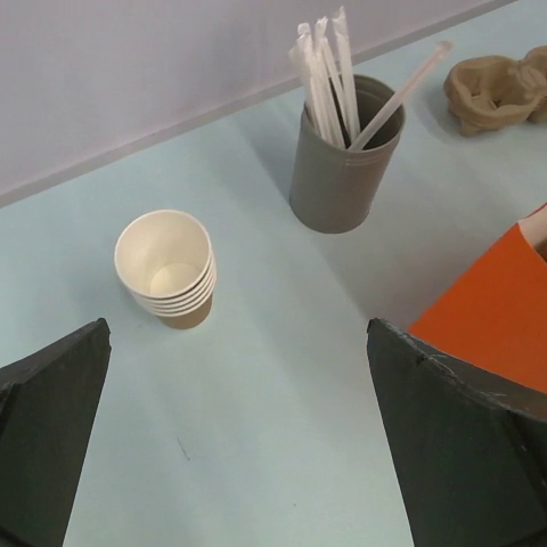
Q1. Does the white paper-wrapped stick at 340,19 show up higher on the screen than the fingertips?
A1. Yes.

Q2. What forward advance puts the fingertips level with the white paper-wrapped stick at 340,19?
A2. Looks like 38.8 cm.

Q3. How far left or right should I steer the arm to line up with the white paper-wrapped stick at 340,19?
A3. 10.1 cm right.

